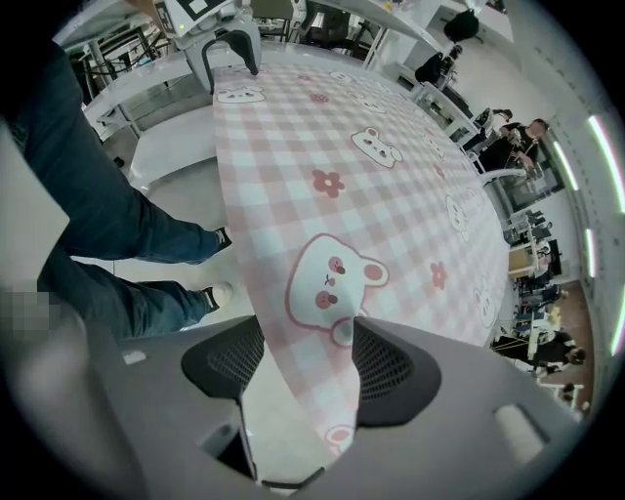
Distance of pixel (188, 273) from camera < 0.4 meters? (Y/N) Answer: N
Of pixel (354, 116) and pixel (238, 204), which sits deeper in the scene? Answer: Pixel (354, 116) is further.
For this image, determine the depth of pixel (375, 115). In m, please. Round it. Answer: Approximately 0.22 meters.
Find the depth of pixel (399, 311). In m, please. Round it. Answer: Close to 0.12 meters.
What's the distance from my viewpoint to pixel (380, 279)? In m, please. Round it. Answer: 0.12 meters.
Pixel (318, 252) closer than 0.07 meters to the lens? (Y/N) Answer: N
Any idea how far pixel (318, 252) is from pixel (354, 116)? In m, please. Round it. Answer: It comes to 0.25 meters.
